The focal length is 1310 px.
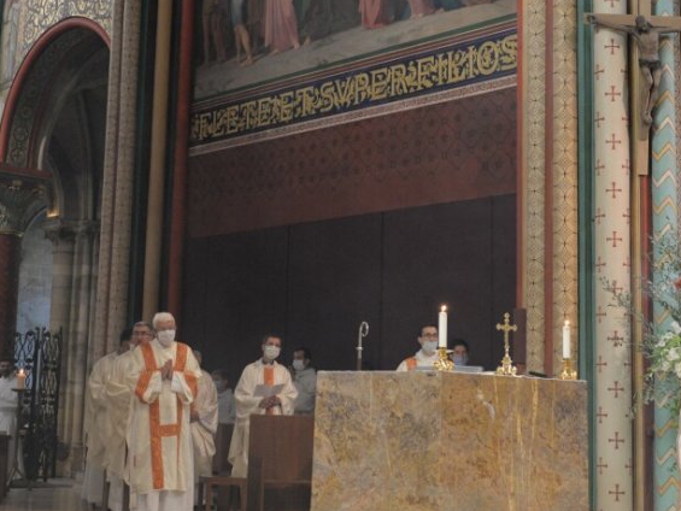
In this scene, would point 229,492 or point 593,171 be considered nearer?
point 593,171

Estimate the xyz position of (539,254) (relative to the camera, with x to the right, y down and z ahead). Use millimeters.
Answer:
(1400, -6, 9311)

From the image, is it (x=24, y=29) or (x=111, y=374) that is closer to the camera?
(x=111, y=374)

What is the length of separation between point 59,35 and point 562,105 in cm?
815

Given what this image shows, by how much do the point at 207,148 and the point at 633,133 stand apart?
207 inches

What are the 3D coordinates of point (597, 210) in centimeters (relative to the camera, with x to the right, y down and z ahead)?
(179, -32, 921)

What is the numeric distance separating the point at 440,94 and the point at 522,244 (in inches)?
74.7

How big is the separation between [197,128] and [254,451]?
4.82 metres

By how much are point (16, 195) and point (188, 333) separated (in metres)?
4.62

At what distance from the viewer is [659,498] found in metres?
8.84

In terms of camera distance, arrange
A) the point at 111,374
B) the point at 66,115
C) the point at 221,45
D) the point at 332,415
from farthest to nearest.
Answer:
the point at 66,115 > the point at 221,45 > the point at 111,374 > the point at 332,415

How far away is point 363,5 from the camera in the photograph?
1159cm

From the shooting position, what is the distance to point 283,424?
9561mm

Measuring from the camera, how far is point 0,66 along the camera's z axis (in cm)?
1665

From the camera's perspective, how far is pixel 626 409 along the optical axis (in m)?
8.99

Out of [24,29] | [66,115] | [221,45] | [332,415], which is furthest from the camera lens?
[66,115]

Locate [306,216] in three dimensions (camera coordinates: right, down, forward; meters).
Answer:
(-0.31, -0.36, 12.13)

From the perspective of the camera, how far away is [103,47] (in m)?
16.6

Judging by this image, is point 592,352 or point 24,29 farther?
point 24,29

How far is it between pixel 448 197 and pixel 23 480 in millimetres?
6812

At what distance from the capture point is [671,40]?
947cm

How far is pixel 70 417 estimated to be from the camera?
62.2 feet

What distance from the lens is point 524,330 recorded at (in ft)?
30.7
